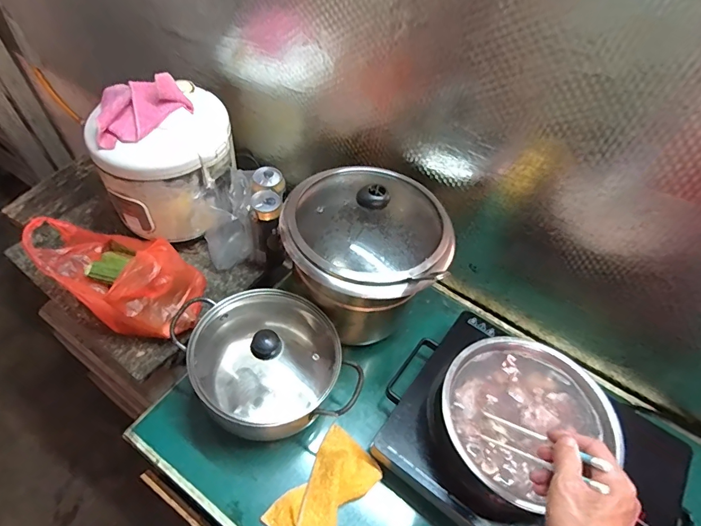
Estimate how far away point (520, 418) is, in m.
0.557
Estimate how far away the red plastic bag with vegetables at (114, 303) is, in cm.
74.4
